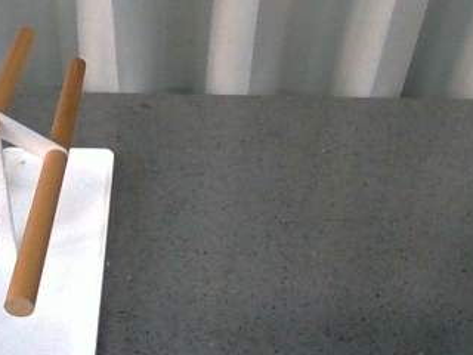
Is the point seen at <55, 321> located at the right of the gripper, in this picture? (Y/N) N.
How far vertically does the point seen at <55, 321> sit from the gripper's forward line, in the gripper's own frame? 27.3cm down.
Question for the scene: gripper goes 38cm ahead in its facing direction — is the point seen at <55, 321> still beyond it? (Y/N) N.
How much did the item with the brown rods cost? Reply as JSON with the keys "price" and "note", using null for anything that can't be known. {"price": null, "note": "The photo shows no price, so I can't tell what it cost."}
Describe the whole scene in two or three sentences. A dark grey, speckled flat surface fills most of the view, with a pale, ridged or pleated backdrop behind it. At the left edge, two brown rods joined by white pieces stand over a flat white panel. The rest of the surface is empty.
